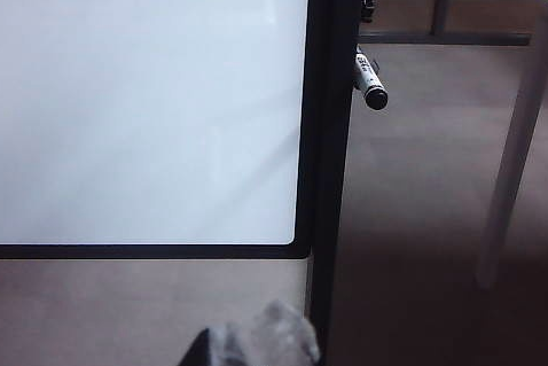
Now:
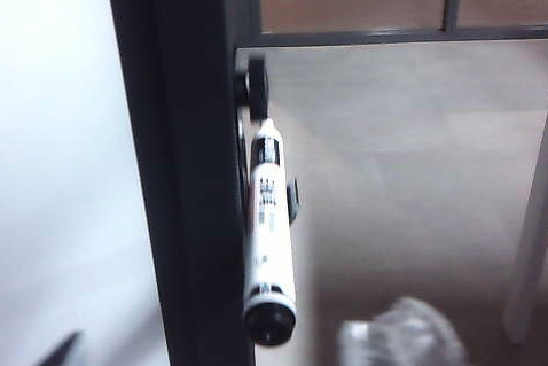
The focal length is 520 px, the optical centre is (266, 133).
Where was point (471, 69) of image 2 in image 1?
[456, 70]
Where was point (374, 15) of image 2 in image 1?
hidden
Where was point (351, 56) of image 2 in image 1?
hidden
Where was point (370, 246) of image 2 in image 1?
[364, 212]
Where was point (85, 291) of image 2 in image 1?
[264, 114]
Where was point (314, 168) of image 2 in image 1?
hidden
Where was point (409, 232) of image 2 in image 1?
[398, 202]
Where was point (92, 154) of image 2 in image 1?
[285, 36]
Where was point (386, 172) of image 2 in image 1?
[378, 153]
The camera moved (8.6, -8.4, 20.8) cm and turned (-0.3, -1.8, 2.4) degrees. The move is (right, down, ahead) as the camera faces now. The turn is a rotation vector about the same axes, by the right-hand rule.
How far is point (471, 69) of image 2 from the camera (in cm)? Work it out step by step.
Same point in image 1: (456, 70)
Lens distortion: small
Corrected for the turn = (456, 70) rotated by (0.3, 1.8, -2.4) degrees = (472, 58)
Parallax in y = 58 - 69 = -11 px
Pixels from centre = 58 - 133 = -75 px
Depth = (focal length × move down - pixels from centre × move ahead) / parallax = (520 × (-8.4) - (-75) × 20.8) / (-11) = (-4368 - (-1560)) / (-11) = -2808 / (-11) = 255.3 cm
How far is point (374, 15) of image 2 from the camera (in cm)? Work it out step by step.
Same point in image 1: hidden, so can't triangulate
Depth by eye ≈ 282.4 cm
